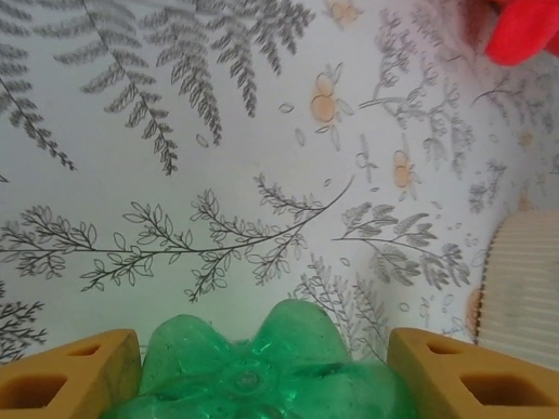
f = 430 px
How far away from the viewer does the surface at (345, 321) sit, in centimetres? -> I'd say 17.8 cm.
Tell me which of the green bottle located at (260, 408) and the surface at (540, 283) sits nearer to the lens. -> Pretty sure it's the green bottle located at (260, 408).
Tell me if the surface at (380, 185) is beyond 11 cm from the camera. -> Yes.
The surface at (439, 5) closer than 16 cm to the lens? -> No.
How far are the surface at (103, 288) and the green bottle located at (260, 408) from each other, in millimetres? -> ~64 mm
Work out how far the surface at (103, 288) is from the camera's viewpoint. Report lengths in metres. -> Depth: 0.115 m.
